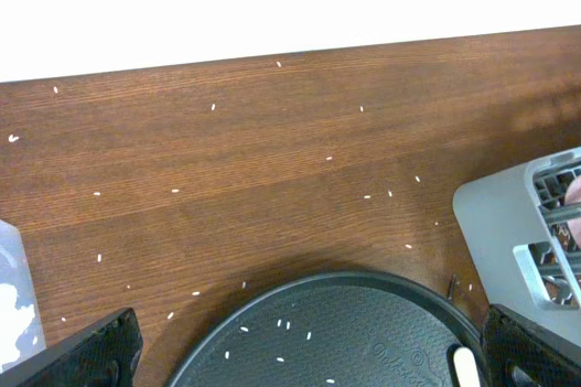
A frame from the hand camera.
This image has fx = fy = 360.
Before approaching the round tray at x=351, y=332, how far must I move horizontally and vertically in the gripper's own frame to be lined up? 36 mm to the right, 196 mm down
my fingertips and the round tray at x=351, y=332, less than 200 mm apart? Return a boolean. false
